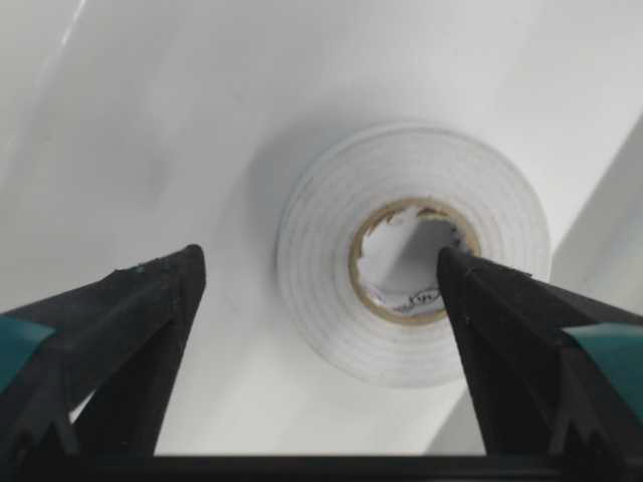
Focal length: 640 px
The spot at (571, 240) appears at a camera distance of 0.194 m.
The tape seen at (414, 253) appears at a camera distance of 0.193 m.
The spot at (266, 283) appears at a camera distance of 0.194 m.
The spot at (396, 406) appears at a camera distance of 0.204 m.
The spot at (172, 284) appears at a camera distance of 0.131 m.
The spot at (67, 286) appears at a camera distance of 0.192 m.
